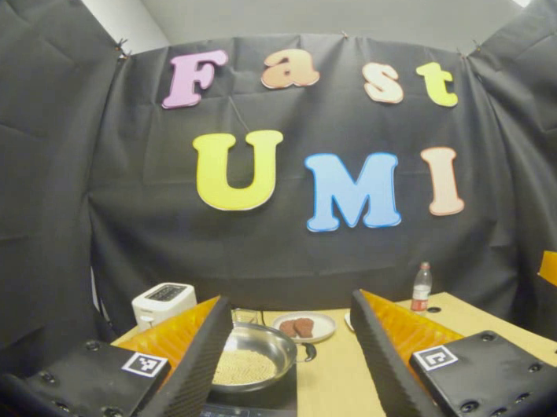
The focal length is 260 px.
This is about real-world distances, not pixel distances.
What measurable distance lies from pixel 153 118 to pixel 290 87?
19.77 inches

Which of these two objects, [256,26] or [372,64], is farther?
[256,26]

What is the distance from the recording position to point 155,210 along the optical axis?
77.7 cm

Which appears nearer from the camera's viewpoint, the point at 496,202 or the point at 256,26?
the point at 496,202

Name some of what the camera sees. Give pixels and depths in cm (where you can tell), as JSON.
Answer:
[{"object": "steel pot", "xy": [254, 357]}, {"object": "black induction cooktop", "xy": [250, 416]}, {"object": "plate", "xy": [325, 328], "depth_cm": 59.2}]

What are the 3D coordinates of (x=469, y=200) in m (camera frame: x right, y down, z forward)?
(0.662, -0.016, 0.693)

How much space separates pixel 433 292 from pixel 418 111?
28.97 inches

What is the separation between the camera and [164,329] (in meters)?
0.094

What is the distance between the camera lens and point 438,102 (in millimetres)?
732

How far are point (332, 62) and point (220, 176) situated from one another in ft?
2.079

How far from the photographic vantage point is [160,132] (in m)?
0.766

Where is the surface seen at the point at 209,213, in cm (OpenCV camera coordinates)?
(-22.0, 1.9, 78.5)

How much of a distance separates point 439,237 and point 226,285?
0.736m

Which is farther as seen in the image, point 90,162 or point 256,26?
point 256,26

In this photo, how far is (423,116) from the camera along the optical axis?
2.444ft

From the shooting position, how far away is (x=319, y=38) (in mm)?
769

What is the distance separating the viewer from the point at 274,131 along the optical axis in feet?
2.531

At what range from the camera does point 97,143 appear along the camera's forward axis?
0.738m
